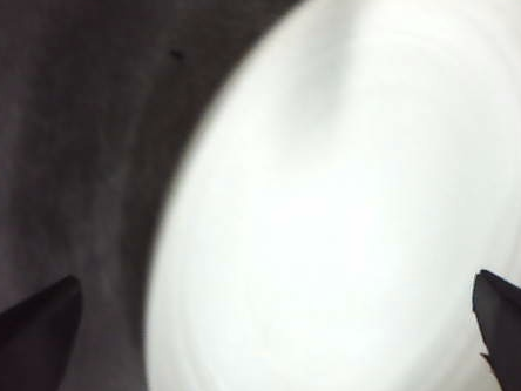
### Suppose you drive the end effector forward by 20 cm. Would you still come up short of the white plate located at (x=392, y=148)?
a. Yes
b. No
b. No

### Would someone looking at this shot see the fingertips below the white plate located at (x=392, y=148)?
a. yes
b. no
a. yes

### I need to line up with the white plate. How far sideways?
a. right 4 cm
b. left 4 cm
a. right 4 cm

